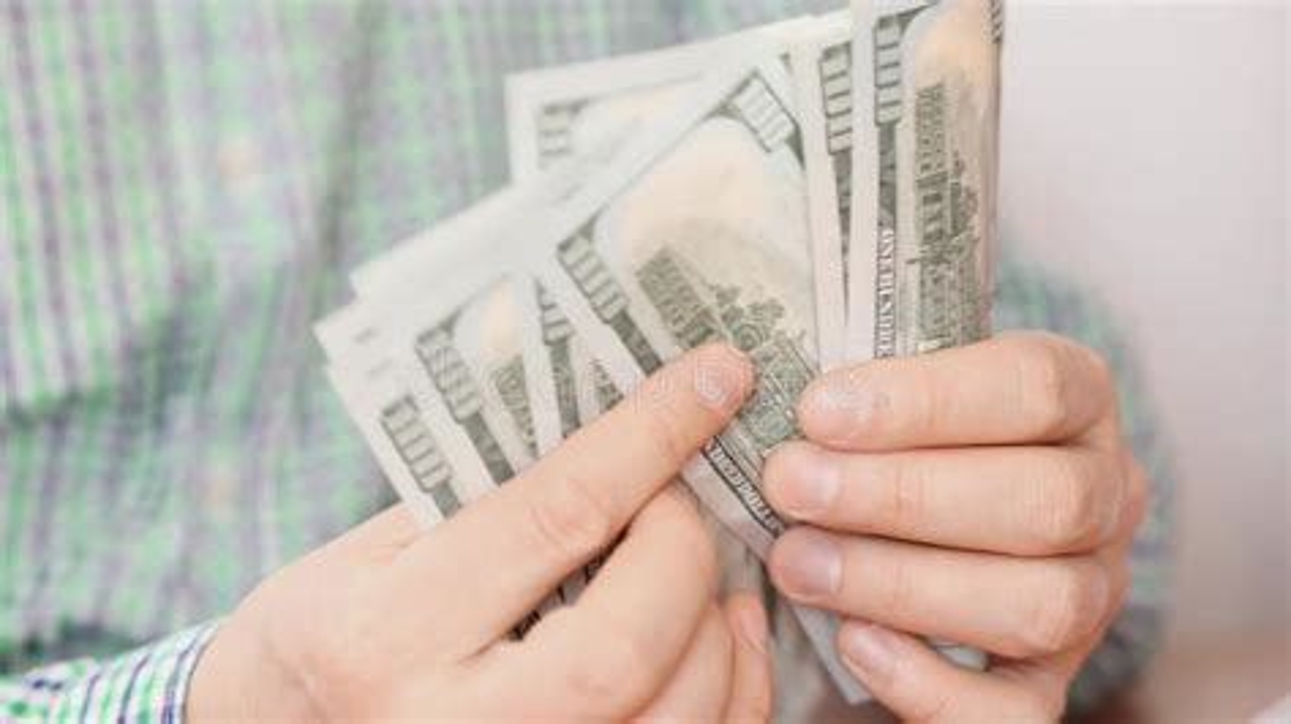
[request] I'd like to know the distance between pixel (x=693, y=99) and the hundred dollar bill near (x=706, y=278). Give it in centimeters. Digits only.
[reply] 3.6
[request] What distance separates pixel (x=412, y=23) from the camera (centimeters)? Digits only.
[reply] 51.1
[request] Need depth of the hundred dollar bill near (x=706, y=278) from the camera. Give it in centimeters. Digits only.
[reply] 42.3
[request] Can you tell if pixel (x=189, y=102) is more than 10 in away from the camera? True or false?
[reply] true
